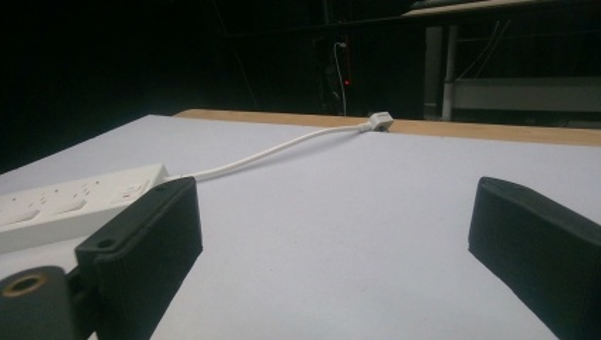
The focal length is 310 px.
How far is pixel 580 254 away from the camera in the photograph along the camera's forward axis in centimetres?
6.4

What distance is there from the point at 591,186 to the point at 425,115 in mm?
1606

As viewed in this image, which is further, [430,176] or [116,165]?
[116,165]

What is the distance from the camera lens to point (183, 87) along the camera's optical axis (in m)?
1.371

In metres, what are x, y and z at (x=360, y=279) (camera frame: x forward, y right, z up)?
(0.200, 0.040, -0.071)

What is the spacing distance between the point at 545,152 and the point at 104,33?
1152 millimetres

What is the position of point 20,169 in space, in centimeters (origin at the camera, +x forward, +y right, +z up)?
(47.7, -43.5, 0.3)

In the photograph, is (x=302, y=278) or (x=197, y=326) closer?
(x=197, y=326)

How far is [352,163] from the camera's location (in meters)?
0.341

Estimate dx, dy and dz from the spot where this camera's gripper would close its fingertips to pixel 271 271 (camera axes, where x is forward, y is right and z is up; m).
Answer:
(0.105, -0.029, -0.063)

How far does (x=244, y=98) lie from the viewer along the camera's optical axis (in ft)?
5.426

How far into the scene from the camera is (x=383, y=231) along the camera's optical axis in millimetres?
237

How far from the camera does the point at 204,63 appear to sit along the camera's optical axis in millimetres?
1535

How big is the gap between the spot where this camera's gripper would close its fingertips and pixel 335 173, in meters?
0.217

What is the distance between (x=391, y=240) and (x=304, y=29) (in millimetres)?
1188

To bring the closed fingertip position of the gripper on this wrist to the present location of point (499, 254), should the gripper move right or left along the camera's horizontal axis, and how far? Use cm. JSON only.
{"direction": "right", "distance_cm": 4.6}

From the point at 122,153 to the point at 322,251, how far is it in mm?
398

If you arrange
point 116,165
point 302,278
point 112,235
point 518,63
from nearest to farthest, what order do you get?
1. point 112,235
2. point 302,278
3. point 116,165
4. point 518,63

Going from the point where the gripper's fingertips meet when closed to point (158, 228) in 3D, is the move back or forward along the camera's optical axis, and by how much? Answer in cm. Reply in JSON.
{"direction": "back", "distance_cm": 4.2}

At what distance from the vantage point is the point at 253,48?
1.587 metres

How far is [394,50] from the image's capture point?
5.687 ft

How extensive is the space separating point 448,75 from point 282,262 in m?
1.589

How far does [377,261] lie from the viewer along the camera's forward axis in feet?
0.695

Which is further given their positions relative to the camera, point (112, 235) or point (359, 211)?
point (359, 211)

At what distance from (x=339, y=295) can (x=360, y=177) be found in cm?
14.5

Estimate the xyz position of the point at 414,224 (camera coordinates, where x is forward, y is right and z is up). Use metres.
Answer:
(0.240, 0.090, -0.042)

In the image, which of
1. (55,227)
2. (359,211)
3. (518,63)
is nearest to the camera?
(359,211)
